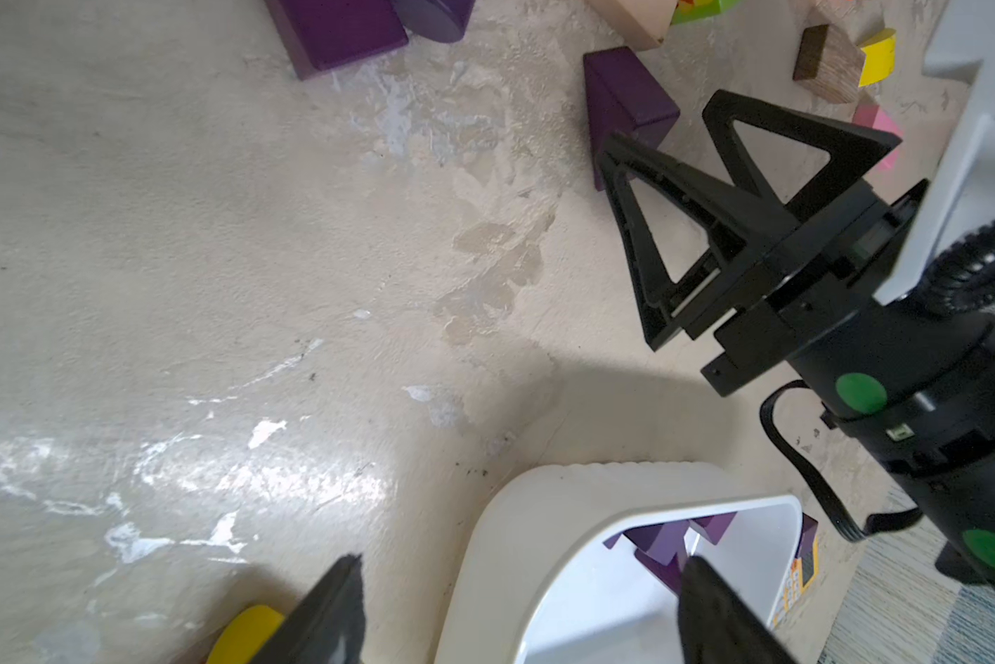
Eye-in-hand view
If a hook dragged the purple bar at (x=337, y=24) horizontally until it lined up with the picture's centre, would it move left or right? Right.
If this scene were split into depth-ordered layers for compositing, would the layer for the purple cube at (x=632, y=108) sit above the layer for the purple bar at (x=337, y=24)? No.
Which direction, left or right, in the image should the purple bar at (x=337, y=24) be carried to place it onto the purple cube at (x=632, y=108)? Right.
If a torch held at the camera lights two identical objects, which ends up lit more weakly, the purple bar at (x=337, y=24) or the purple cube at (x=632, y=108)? The purple cube.
